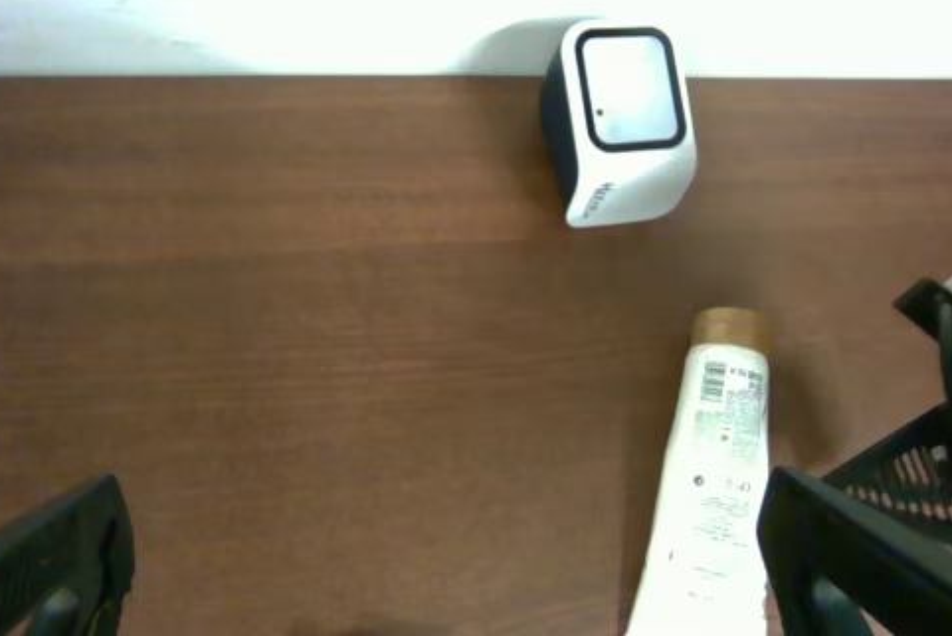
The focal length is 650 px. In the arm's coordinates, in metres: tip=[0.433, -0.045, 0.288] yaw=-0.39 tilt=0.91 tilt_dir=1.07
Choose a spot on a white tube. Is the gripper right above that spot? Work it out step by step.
White tube: at (699, 595)
Spot straight below the gripper: (371, 569)
Offset right in the image ≈ 0.182 m
Offset up in the image ≈ -0.013 m
Image right, in the arm's axes = (cos(yaw), sin(yaw)) = (cos(-0.39), sin(-0.39)) = (0.925, -0.380)
Image up, in the arm's axes = (-sin(yaw), cos(yaw)) = (0.380, 0.925)
Move = offset right × image right + offset up × image up = 0.182 × (0.925, -0.380) + (-0.013) × (0.380, 0.925) = (0.163, -0.081) m
New position = tip + move = (0.433, -0.045) + (0.163, -0.081) = (0.596, -0.126) m
Distance to move = √(0.163² + (-0.081)²) = 0.182 m
Lined up (within 0.02 m)? 0.182 ≥ 0.02, so no
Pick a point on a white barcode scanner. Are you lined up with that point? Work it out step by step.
White barcode scanner: at (616, 121)
Spot straight below the gripper: (371, 569)
Offset right in the image ≈ 0.148 m
Offset up in the image ≈ 0.280 m
Image right, in the arm's axes = (cos(yaw), sin(yaw)) = (cos(-0.39), sin(-0.39)) = (0.925, -0.380)
Image up, in the arm's axes = (-sin(yaw), cos(yaw)) = (0.380, 0.925)
Move = offset right × image right + offset up × image up = 0.148 × (0.925, -0.380) + 0.280 × (0.380, 0.925) = (0.243, 0.203) m
New position = tip + move = (0.433, -0.045) + (0.243, 0.203) = (0.676, 0.158) m
Distance to move = √(0.243² + 0.203²) = 0.317 m
Lined up (within 0.02 m)? 0.317 ≥ 0.02, so no
